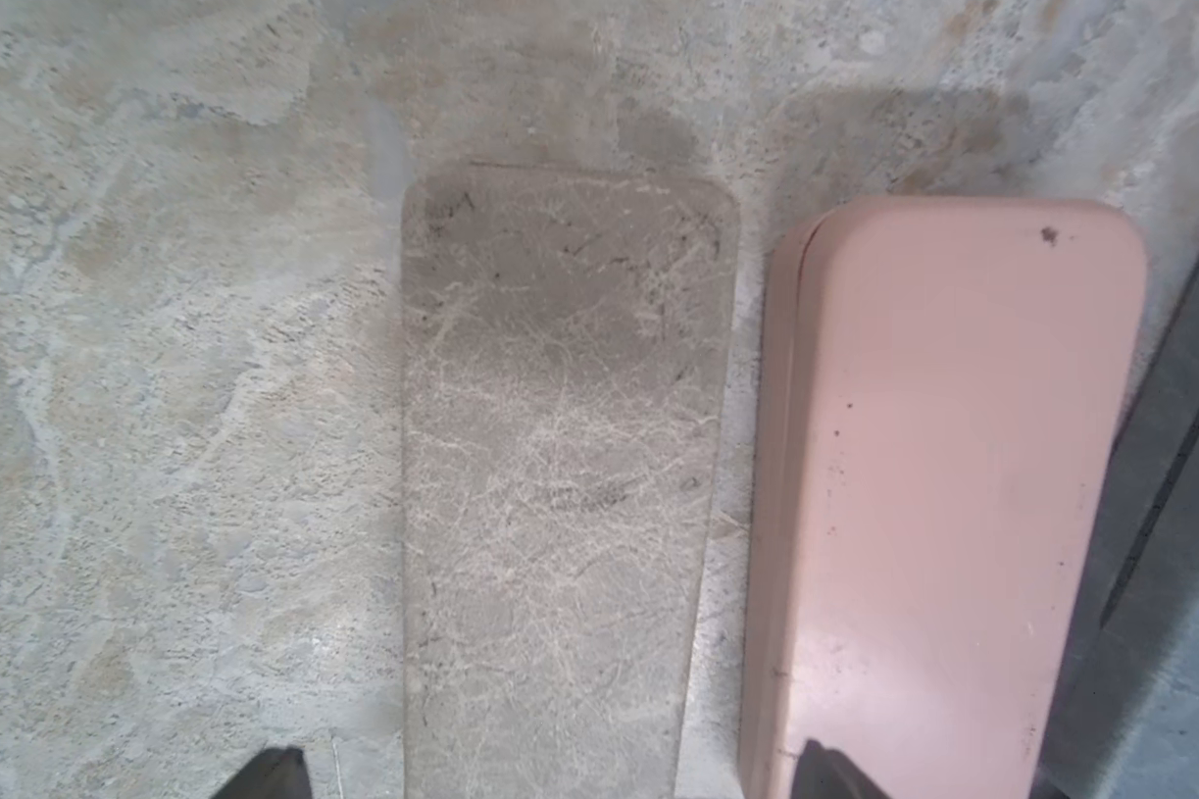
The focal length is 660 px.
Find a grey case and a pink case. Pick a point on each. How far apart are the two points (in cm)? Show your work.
Grey case: at (557, 535), depth ~ 13.9 cm
Pink case: at (934, 516), depth ~ 13.5 cm
Gap in the image plane ~ 7.8 cm
Depth gap = 13.9 - 13.5 = 0.4 cm
Straight-line distance = sqrt(gap in the image plane**2 + depth gap**2) = sqrt(7.8**2 + 0.4**2) = 7.8 cm
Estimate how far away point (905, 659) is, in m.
0.143
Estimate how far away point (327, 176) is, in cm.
15.2
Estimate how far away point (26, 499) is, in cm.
16.7
